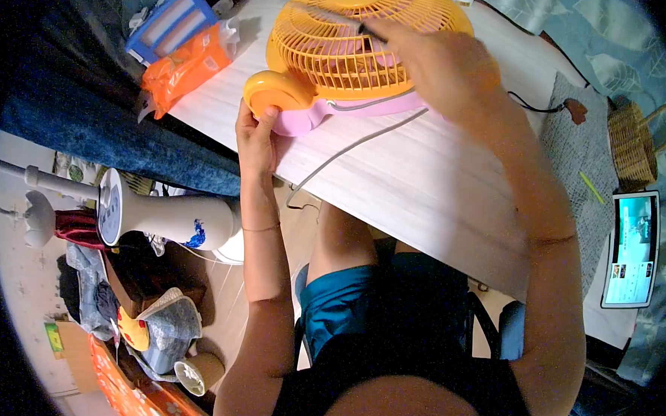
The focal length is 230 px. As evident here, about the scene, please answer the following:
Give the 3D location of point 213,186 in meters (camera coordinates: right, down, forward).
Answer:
(-0.463, -0.079, 0.806)

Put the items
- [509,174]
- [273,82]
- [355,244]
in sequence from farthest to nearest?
[355,244], [509,174], [273,82]

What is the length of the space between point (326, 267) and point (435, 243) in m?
0.323

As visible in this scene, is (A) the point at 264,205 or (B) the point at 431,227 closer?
(B) the point at 431,227

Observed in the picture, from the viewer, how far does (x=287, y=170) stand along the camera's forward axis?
0.332m

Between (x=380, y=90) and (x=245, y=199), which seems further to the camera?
(x=245, y=199)

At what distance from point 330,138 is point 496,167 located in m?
0.246

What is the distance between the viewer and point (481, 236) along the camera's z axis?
10.40 inches

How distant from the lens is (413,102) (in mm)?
303

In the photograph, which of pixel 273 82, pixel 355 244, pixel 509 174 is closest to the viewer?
pixel 273 82

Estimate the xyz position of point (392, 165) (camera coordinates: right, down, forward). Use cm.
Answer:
(8.0, -5.8, 30.0)

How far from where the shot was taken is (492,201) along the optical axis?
0.260 metres

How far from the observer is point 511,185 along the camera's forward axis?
251 millimetres

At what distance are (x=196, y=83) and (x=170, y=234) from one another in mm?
911

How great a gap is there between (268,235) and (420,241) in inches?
8.53

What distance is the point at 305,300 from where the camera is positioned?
1.866 feet

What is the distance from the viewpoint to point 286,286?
1.209ft

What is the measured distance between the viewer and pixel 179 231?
1011 mm

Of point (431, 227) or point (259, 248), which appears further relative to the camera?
point (259, 248)

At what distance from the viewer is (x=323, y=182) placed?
320mm

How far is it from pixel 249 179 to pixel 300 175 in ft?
0.241

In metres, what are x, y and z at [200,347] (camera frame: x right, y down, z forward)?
(-0.923, 0.969, 1.177)

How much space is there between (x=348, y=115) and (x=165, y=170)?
22.97 inches
